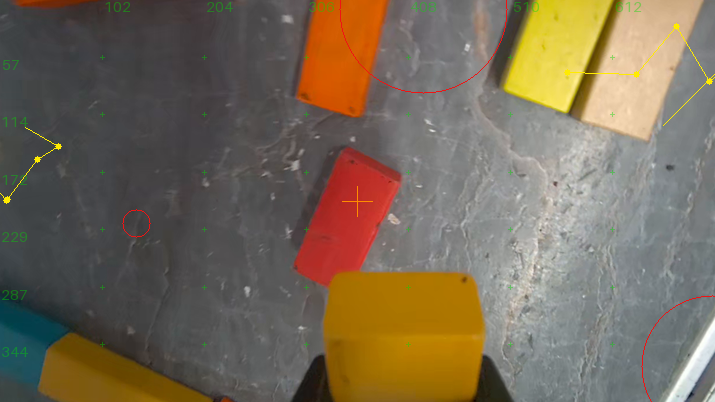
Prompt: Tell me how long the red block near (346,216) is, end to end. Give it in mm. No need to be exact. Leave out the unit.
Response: 61

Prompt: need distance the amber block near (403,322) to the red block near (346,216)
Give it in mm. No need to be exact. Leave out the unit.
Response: 108

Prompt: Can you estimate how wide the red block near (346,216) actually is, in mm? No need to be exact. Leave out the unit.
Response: 29

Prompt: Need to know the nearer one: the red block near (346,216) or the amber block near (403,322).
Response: amber block

